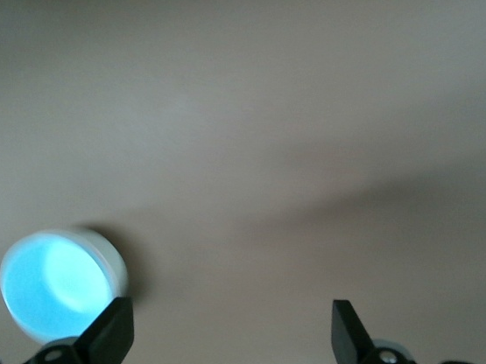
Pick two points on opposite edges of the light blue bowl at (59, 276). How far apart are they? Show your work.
Actual size ~ 13.1 cm
Edges: (14, 320), (102, 237)
Size in the image = sqrt((102 - 14)**2 + (320 - 237)**2) = 121 px
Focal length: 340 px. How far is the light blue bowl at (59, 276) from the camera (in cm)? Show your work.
Distance = focal length * actual size / size in the image = 340 * 13.1 / 121 = 36.8 cm
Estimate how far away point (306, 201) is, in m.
0.383
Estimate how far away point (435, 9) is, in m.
0.341
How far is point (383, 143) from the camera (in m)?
0.365
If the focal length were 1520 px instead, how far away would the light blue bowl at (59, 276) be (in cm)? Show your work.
Distance = focal length * actual size / size in the image = 1520 * 13.1 / 121 = 164.6 cm
